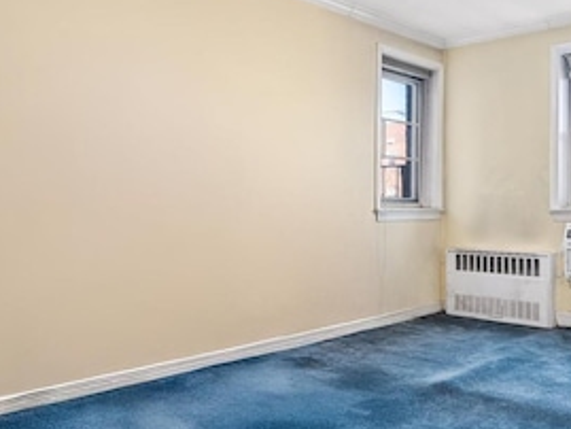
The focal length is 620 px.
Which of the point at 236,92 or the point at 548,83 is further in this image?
the point at 548,83

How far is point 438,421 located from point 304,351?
5.18 ft

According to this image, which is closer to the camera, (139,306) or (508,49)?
(139,306)

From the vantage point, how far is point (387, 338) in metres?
4.81

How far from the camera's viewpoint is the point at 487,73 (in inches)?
226

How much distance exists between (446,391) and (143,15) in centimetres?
275

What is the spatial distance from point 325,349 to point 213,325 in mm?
922

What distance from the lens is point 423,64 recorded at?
579 cm

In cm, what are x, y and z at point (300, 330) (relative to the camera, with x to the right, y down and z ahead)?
(11, 86, 461)

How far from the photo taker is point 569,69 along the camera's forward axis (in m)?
5.34

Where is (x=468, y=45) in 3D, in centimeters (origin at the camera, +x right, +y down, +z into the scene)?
(173, -160, 587)

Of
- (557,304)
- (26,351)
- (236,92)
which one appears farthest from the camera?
(557,304)

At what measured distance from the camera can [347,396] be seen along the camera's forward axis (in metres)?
3.39

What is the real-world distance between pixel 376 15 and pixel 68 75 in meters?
2.80

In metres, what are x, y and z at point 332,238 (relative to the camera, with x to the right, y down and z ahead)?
(0.37, 0.19, 4.85)

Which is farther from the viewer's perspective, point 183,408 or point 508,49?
point 508,49

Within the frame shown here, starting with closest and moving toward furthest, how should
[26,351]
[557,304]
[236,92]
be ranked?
[26,351]
[236,92]
[557,304]

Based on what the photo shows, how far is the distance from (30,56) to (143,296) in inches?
56.7

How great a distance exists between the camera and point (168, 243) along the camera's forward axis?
377 centimetres

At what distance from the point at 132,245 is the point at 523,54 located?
390 centimetres

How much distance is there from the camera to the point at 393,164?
18.7ft

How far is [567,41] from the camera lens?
5.23 metres

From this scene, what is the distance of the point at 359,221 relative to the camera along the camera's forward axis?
5.09 meters
